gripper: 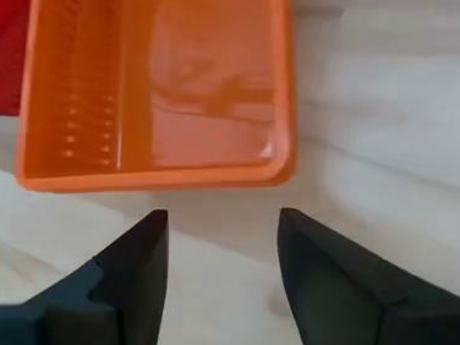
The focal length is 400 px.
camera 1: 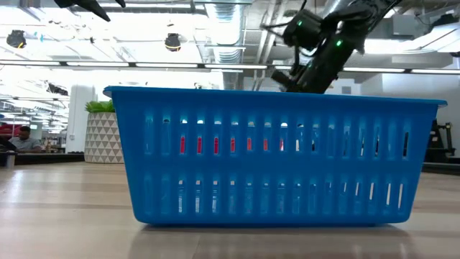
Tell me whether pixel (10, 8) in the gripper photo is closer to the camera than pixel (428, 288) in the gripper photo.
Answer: No
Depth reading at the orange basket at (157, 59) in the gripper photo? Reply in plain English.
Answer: It's roughly 23.1 centimetres from the lens.
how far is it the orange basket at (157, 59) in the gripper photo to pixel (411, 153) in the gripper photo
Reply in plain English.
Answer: Looks like 14.6 centimetres.
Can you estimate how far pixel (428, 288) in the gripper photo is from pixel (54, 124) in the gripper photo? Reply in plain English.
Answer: I get 17.6 centimetres.
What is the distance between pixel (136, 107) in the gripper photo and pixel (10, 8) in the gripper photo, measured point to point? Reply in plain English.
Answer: ~8.8 centimetres
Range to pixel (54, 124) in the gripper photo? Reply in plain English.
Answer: The camera is 18.8 centimetres from pixel (54, 124) in the gripper photo.
